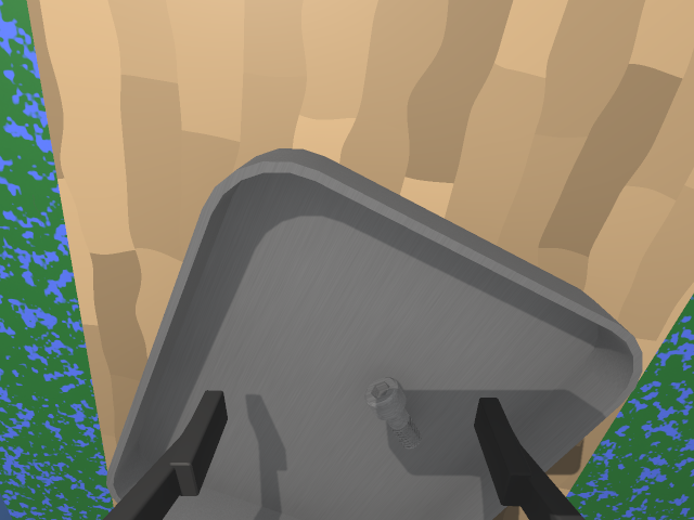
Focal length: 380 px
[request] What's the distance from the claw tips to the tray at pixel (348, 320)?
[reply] Around 3.4 cm
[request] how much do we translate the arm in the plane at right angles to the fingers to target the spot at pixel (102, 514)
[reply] 14.4 cm to the left, then 11.4 cm down
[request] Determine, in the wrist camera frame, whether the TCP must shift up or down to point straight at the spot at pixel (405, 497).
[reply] Down
